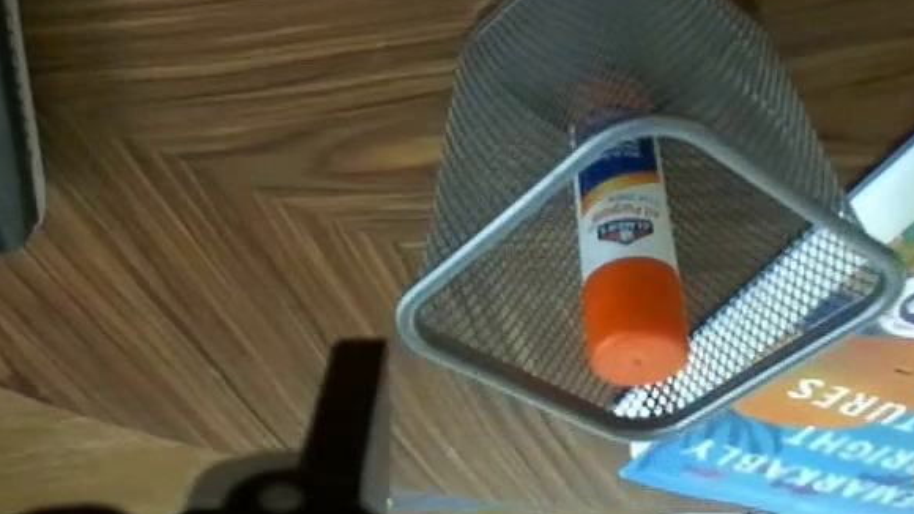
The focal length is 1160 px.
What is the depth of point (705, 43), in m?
0.29
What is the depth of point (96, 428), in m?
2.04
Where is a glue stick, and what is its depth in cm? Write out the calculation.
Location: (632, 308)
Edges: (582, 273), (677, 258)
Apparent span = √((677 − 582)² + (273 − 258)²) = 96 px
Real span ≈ 2.6 cm
Depth = focal length × real span / apparent span = 1160 × 2.6 / 96 = 31.4 cm
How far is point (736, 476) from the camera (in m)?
0.49
